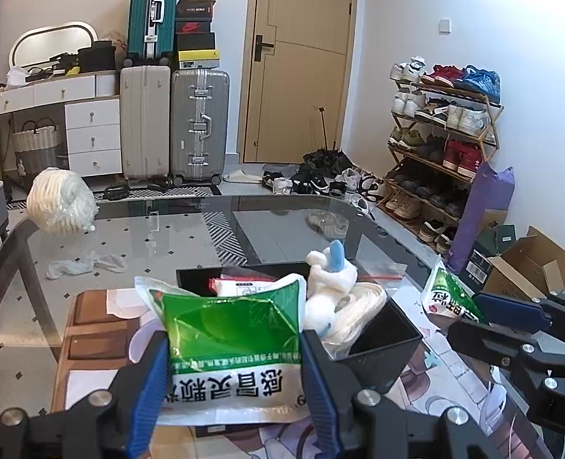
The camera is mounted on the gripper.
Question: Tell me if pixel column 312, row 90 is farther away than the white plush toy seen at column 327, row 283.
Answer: Yes

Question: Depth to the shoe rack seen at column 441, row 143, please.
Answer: The camera is 1.58 m from the shoe rack seen at column 441, row 143.

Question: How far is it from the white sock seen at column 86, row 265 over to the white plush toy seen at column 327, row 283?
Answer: The distance is about 0.31 m.

